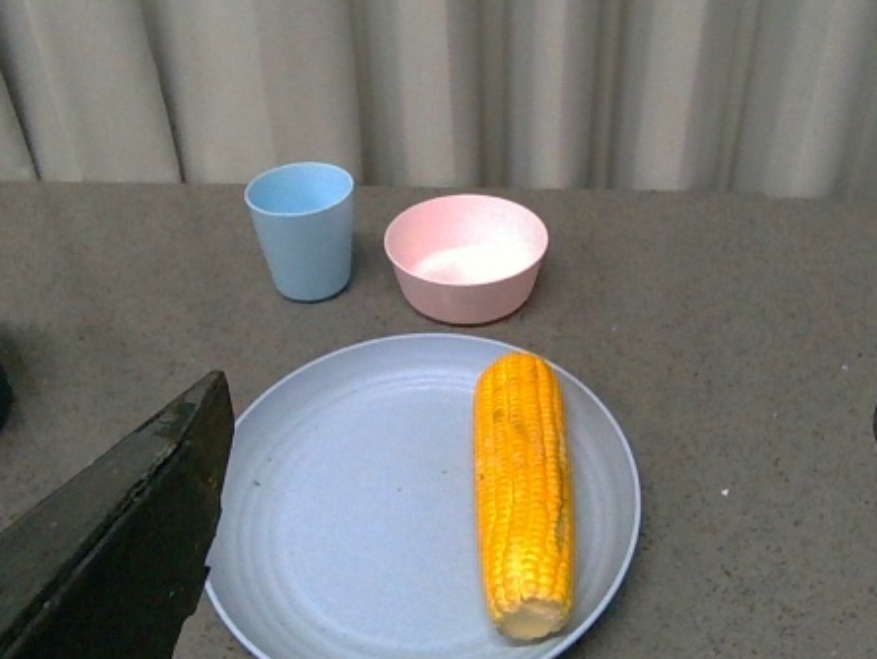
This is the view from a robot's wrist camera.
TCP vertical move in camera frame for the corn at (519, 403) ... down
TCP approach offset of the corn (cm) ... 23.5
